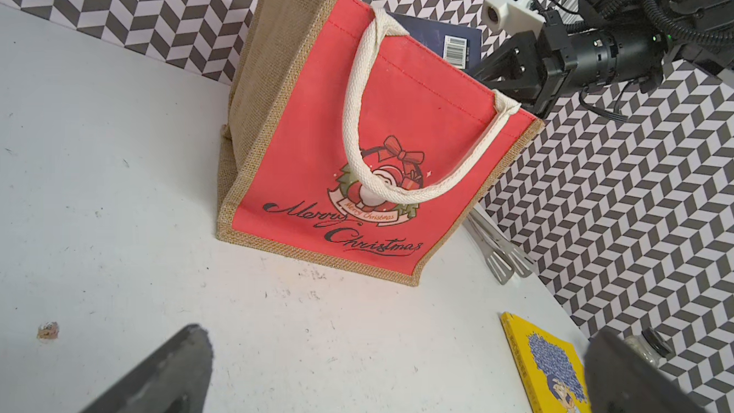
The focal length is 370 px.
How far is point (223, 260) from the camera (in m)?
0.350
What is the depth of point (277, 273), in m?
0.374
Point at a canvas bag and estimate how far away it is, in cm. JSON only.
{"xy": [341, 92], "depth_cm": 30.9}
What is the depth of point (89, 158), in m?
0.352
